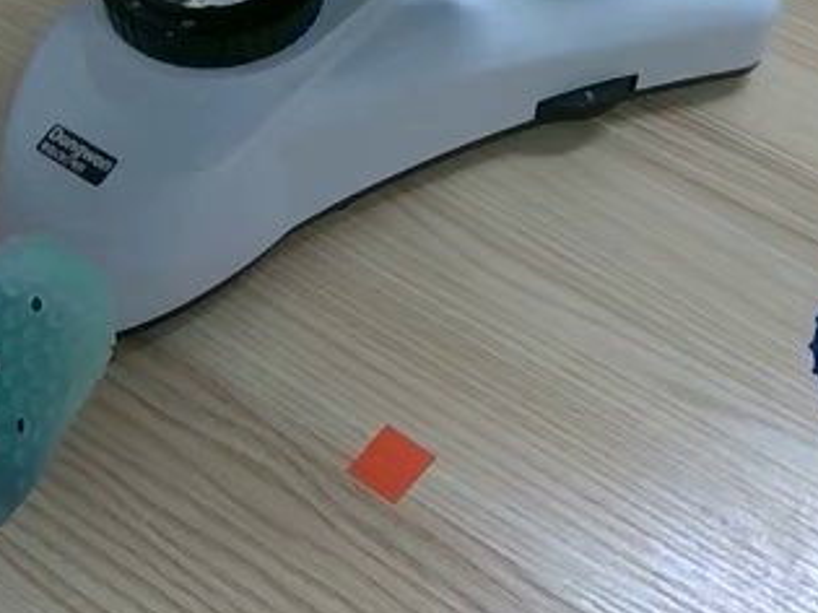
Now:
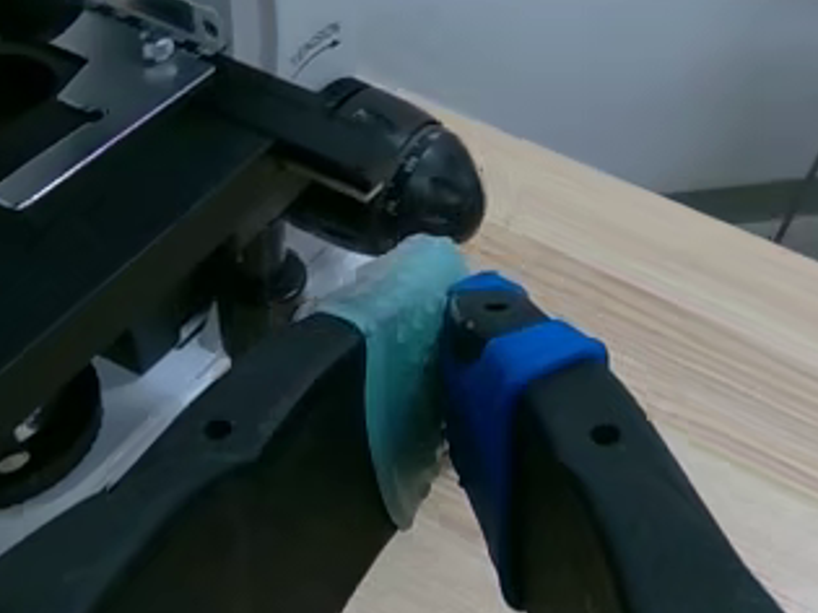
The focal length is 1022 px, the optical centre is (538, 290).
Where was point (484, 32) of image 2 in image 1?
out of view
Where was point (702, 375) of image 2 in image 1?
out of view
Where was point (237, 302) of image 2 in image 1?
out of view
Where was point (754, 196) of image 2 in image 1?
out of view
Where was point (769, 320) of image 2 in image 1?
out of view
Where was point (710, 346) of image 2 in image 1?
out of view
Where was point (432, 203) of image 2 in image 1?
out of view
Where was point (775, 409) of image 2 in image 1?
out of view
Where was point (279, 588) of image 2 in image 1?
on the gripper
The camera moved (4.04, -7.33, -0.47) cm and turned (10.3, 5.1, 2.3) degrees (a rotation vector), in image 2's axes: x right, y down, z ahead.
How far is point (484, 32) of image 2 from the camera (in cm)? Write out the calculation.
Match in image 1: out of view, so can't triangulate
Depth by eye ≈ 150.8 cm
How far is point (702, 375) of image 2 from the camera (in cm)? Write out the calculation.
Match in image 1: out of view, so can't triangulate
Depth by eye ≈ 49.0 cm
